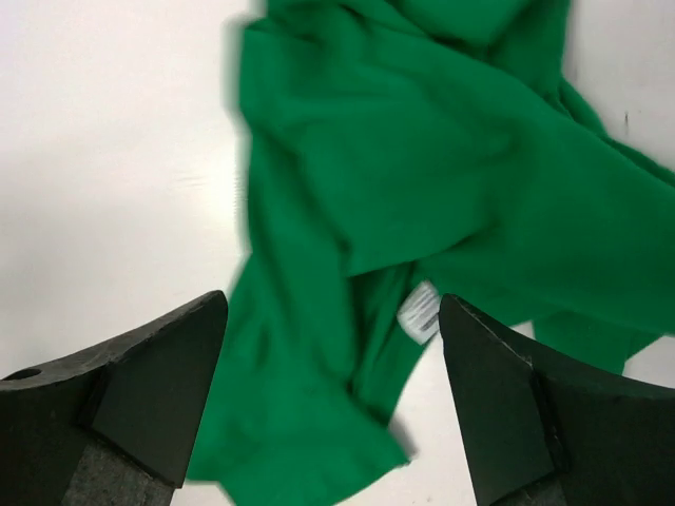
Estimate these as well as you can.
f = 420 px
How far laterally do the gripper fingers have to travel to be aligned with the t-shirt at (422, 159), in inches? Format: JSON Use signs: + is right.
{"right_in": 1.8}

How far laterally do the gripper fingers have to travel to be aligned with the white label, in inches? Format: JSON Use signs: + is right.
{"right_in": 2.1}

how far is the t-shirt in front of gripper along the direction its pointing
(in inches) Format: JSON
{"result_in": 3.8}

